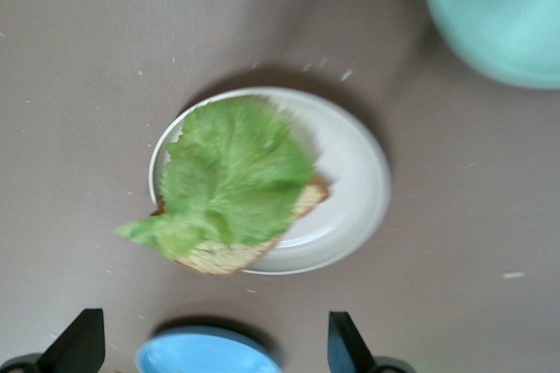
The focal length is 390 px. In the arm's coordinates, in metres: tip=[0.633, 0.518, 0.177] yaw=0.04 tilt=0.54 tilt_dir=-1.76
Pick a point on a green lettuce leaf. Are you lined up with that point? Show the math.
Green lettuce leaf: pixel (237, 172)
Going straight down, the gripper lands at: (252, 151)
Gap right in the picture ≈ -0.010 m
Gap up in the picture ≈ -0.014 m
Picture right, in the arm's axes = (cos(yaw), sin(yaw)) = (cos(0.04), sin(0.04)) = (0.999, 0.040)
Picture up, in the arm's axes = (-sin(yaw), cos(yaw)) = (-0.040, 0.999)
Move = gap right × picture right + gap up × picture up = -0.010 × (0.999, 0.040) + (-0.014) × (-0.040, 0.999) = (-0.009, -0.014) m
Target = tip + move = (0.633, 0.518) + (-0.009, -0.014) = (0.624, 0.504) m
Length of the move = √((-0.009)² + (-0.014)²) = 0.017 m
Lined up (within 0.02 m)? 0.017 < 0.02, so yes
